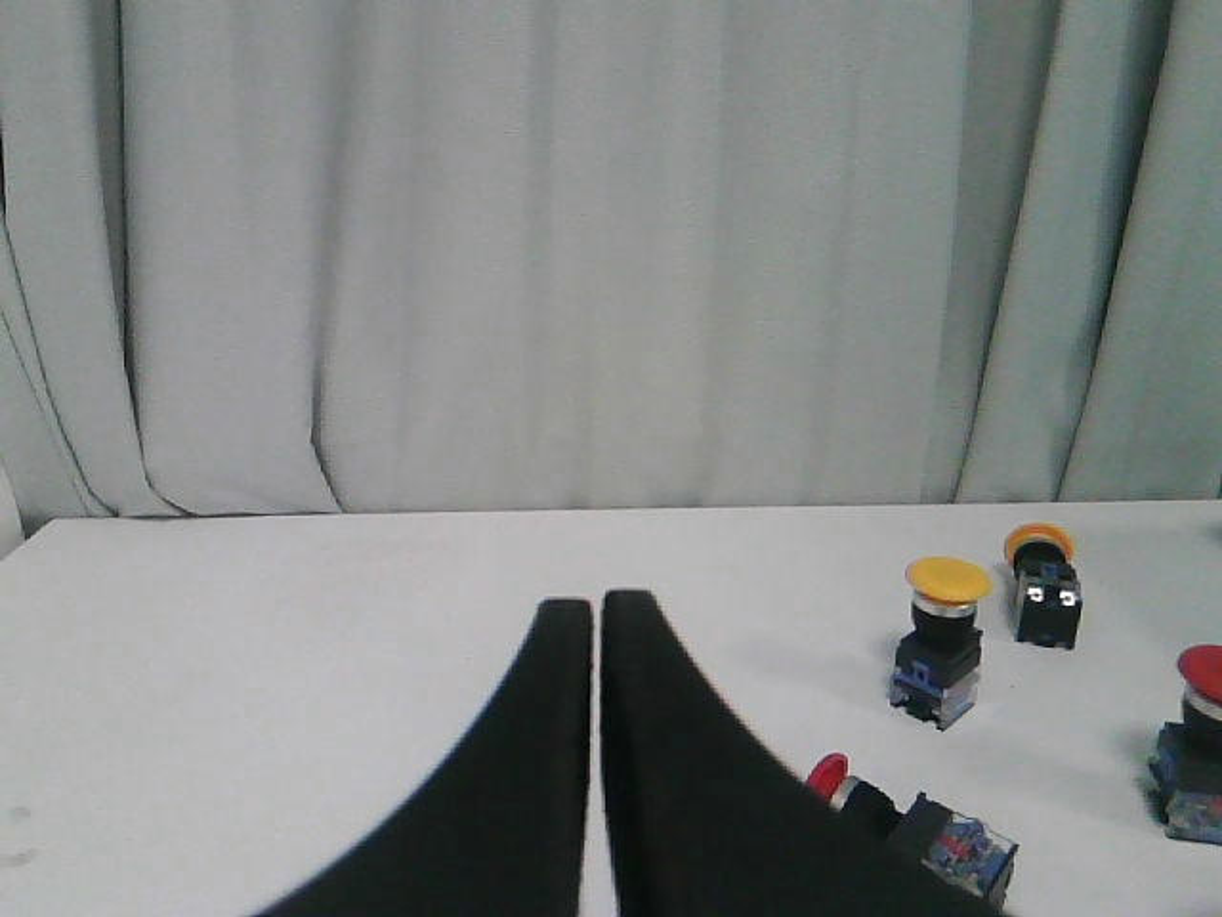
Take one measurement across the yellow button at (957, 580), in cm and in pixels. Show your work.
Physical span ≈ 3.7 cm
Endpoints: (909, 580), (990, 580)
Span in pixels = 990 - 909 = 81 px
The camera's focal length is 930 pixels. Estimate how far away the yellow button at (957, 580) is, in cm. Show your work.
Depth = focal length * physical span / span in pixels = 930 * 3.7 / 81 = 42.5 cm
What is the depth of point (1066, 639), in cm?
52.2
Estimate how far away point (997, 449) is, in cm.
68.6
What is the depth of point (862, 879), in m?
0.062
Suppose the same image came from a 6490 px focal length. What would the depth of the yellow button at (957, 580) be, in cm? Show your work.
Depth = focal length * physical span / span in pixels = 6490 * 3.7 / 81 = 296.5 cm
